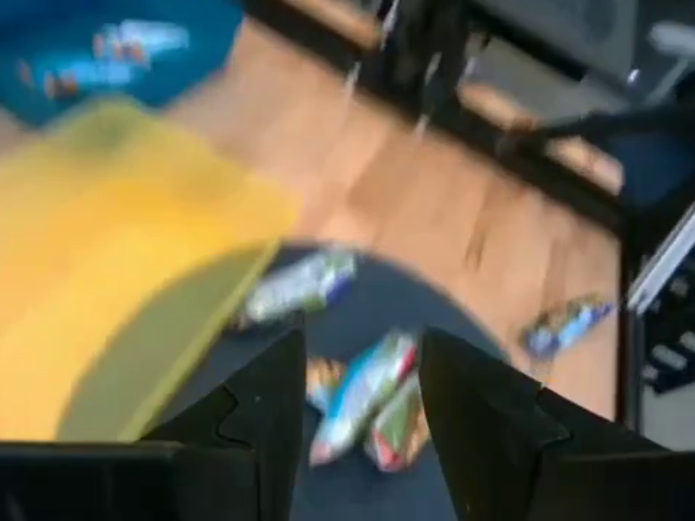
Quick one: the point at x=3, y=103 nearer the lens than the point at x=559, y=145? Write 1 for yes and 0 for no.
1
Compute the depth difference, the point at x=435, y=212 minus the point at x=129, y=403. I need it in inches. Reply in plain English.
The point at x=435, y=212 is farther by 9.1 in.
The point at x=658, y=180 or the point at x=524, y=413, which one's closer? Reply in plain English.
Looks like the point at x=524, y=413.
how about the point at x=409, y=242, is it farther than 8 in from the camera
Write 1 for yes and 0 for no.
1
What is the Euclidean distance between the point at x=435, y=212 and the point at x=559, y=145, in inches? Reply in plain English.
Somewhere around 11.4 in.
